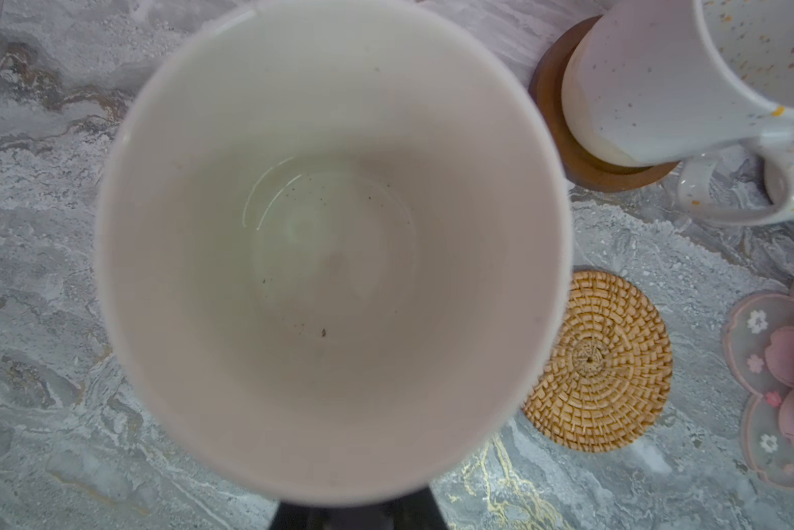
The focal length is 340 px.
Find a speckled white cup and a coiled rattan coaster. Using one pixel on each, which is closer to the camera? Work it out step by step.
Speckled white cup: at (716, 59), depth: about 12.9 cm
Coiled rattan coaster: at (598, 396), depth: about 22.1 cm
Compare the depths: 12.9 < 22.1
Closer to the camera: speckled white cup
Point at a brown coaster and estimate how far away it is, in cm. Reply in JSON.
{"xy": [591, 173], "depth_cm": 22.1}
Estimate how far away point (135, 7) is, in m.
0.224
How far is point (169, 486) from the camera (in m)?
0.212
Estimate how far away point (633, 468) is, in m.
0.225
